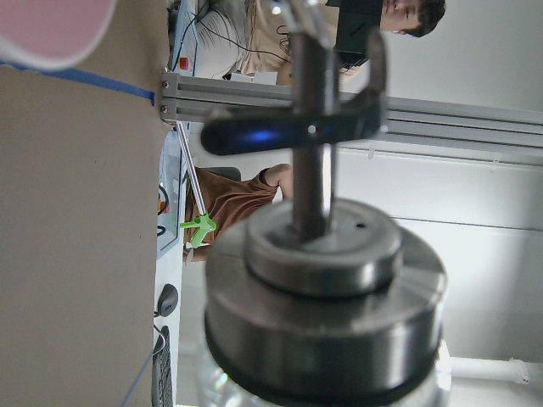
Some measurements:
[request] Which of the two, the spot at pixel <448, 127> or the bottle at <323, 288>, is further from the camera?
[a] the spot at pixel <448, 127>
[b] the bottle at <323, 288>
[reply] a
